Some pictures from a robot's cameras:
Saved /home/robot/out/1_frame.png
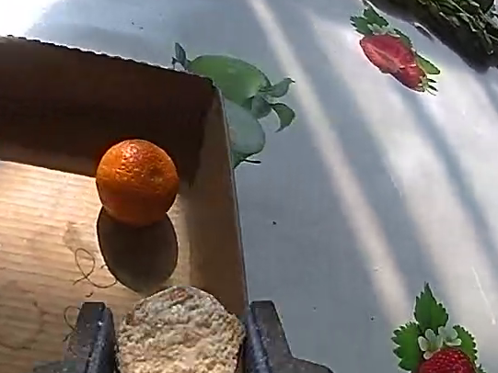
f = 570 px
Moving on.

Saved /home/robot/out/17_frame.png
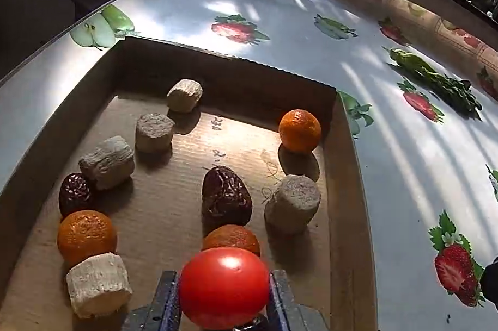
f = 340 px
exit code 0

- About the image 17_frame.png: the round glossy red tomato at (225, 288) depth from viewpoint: 4in
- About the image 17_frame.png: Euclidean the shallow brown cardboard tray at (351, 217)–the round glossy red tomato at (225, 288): 5in
